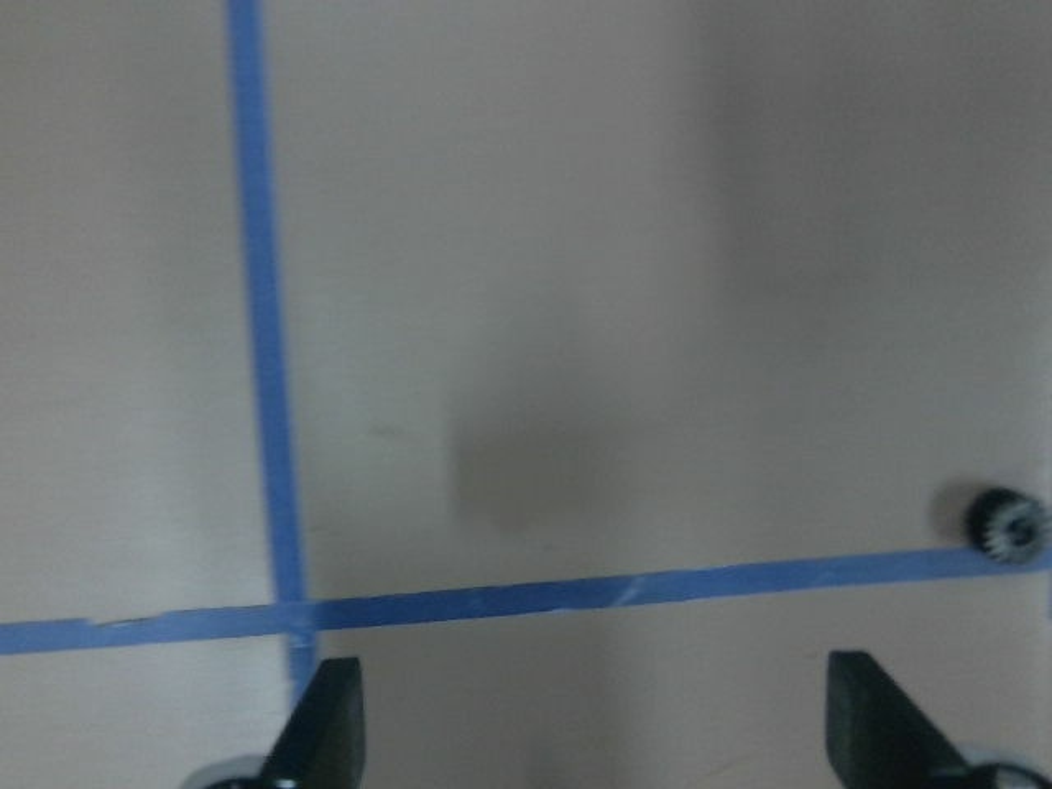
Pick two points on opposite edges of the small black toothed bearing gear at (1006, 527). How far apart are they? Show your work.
Physical size ≈ 2.2 cm
Edges: (995, 559), (1020, 494)
Size in pixels = √((1020 − 995)² + (559 − 494)²) = 70 px
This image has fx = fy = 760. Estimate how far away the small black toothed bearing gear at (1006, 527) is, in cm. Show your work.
Depth = focal length × physical size / size in pixels = 760 × 2.2 / 70 = 23.9 cm
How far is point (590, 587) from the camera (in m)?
0.239
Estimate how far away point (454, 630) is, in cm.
23.9
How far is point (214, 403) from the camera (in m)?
0.230
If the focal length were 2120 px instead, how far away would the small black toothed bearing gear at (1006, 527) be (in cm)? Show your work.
Depth = focal length × physical size / size in pixels = 2120 × 2.2 / 70 = 66.6 cm
